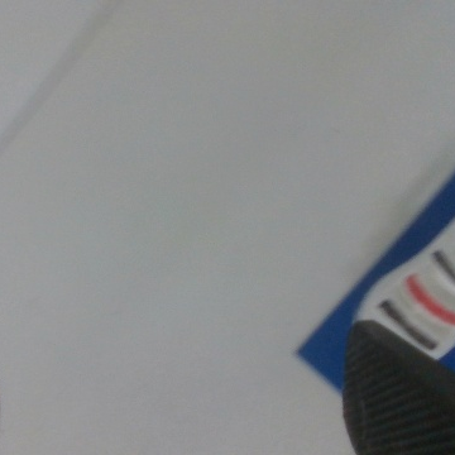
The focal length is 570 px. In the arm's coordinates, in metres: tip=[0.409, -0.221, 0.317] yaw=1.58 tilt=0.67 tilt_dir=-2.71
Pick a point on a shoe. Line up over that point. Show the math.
Shoe: at (441, 285)
Where the gripper would land: (308, 355)
Offset right in the picture ~ 0.087 m
Offset up in the picture ~ 0.040 m
Picture right, in the arm's axes = (cos(yaw), sin(yaw)) = (cos(1.58), sin(1.58)) = (-0.009, 1.000)
Picture up, in the arm's axes = (-sin(yaw), cos(yaw)) = (-1.000, -0.009)
Move = offset right * picture right + offset up * picture up = 0.087 * (-0.009, 1.000) + 0.040 * (-1.000, -0.009) = (-0.041, 0.087) m
New position = tip + move = (0.409, -0.221) + (-0.041, 0.087) = (0.368, -0.134) m
Distance to move = sqrt((-0.041)**2 + 0.087**2) = 0.096 m
Lined up before the move (within 0.02 m)? 0.096 >= 0.02, so no
